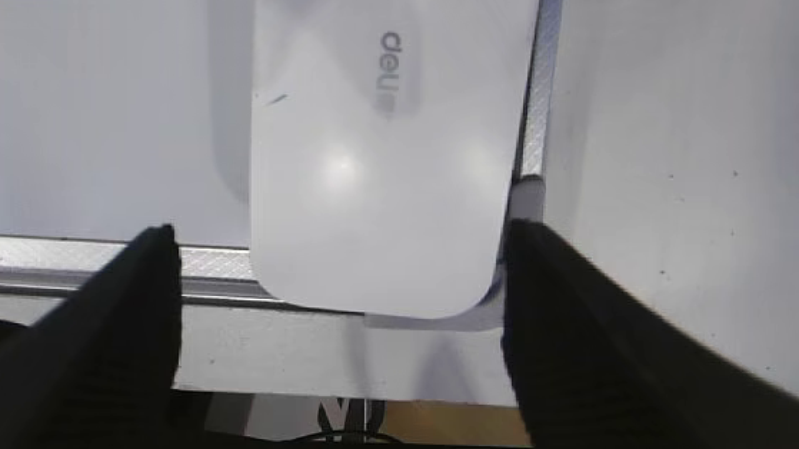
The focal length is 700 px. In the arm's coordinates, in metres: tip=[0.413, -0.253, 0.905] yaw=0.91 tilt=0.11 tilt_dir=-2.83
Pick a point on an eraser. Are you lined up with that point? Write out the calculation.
Eraser: pixel (399, 77)
Spot straight below the gripper: (351, 161)
Gap right in the picture ≈ 0.010 m
Gap up in the picture ≈ 0.021 m
Picture right, in the arm's axes = (cos(yaw), sin(yaw)) = (cos(0.91), sin(0.91)) = (0.614, 0.790)
Picture up, in the arm's axes = (-sin(yaw), cos(yaw)) = (-0.790, 0.614)
Move = gap right * picture right + gap up * picture up = 0.010 * (0.614, 0.790) + 0.021 * (-0.790, 0.614) = (-0.010, 0.021) m
Target = tip + move = (0.413, -0.253) + (-0.010, 0.021) = (0.403, -0.232) m
Distance to move = sqrt((-0.010)^2 + 0.021^2) = 0.023 m
Lined up (within 0.02 m)? 0.023 >= 0.02, so no
